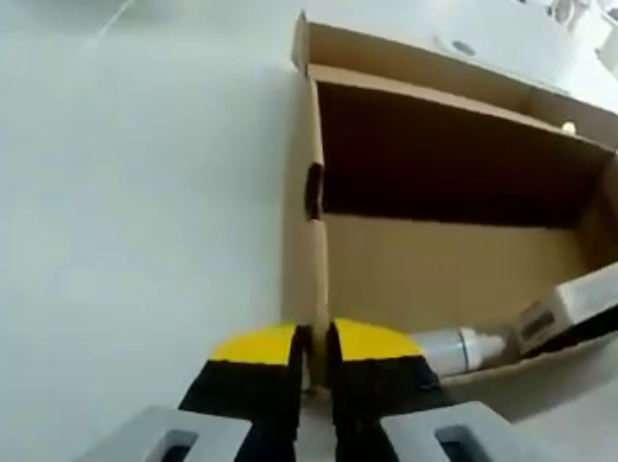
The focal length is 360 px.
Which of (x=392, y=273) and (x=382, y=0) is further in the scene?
(x=382, y=0)

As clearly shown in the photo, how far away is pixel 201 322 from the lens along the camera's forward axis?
19.1 cm

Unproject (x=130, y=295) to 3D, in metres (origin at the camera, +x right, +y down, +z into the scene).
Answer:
(-0.103, 0.042, 0.188)

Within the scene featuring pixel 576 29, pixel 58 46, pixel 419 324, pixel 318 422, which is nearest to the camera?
pixel 318 422

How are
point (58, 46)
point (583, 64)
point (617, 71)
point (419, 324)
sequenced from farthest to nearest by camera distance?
point (617, 71) → point (583, 64) → point (58, 46) → point (419, 324)

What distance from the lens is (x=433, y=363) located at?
0.565 ft

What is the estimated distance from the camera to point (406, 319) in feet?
0.696

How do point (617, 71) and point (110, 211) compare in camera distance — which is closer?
point (110, 211)

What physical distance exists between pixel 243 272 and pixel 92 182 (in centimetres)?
12.7

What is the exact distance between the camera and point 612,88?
0.619m

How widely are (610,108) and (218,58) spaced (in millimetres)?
770

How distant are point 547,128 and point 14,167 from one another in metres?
0.410

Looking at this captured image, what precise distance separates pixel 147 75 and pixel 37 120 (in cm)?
11.5

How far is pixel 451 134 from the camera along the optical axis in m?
0.214

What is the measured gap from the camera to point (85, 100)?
0.840ft

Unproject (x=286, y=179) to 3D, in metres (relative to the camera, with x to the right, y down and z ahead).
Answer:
(-0.017, -0.037, 0.257)

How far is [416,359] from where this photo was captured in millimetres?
88

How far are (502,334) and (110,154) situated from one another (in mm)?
311

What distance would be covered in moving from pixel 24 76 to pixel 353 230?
35.6 cm

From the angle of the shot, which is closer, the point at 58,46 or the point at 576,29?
the point at 58,46

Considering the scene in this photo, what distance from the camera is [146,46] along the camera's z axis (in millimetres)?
311

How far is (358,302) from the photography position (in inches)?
8.39

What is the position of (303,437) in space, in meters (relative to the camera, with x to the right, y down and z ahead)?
(-0.004, 0.112, 0.168)
